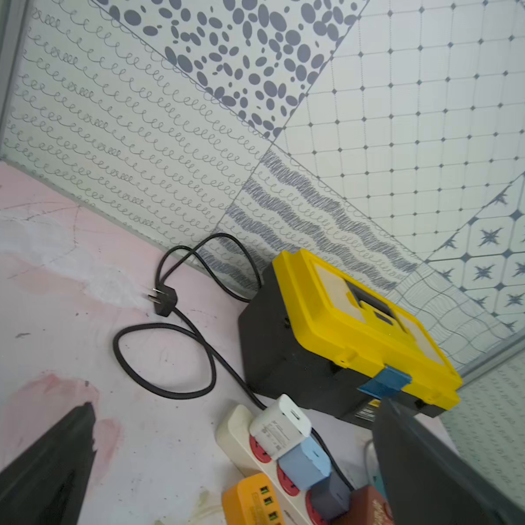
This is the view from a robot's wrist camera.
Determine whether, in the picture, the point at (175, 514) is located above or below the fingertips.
Below.
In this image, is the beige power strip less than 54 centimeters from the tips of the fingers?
Yep.
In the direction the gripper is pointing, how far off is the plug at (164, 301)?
About 29.1 centimeters.
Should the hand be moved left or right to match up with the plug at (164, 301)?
Left.
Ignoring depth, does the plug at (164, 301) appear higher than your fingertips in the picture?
Yep.
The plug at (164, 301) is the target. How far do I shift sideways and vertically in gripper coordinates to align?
10.4 centimeters left, 16.1 centimeters down.
